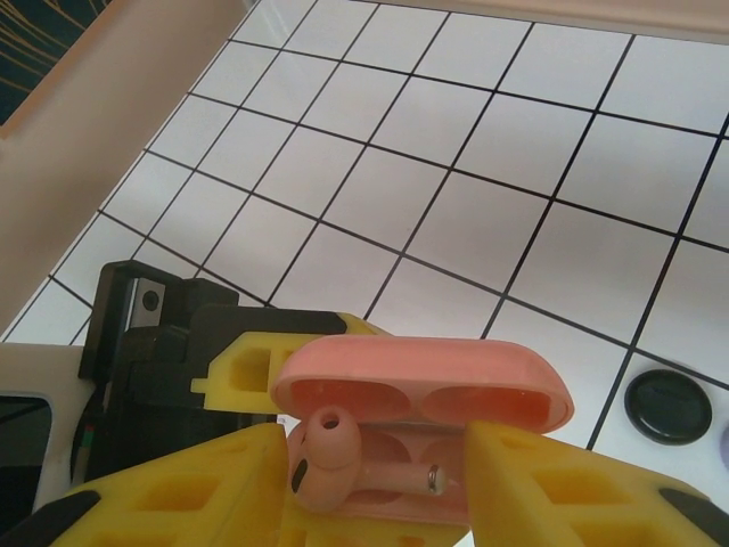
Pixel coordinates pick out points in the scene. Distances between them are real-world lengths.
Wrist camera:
Point (381, 311) lies at a distance from point (411, 94) of about 252 millimetres.
Between point (393, 433) and point (302, 153), the one that lies farther from the camera is point (302, 153).
The estimated distance from point (156, 60) to point (302, 153) is 301 millimetres.
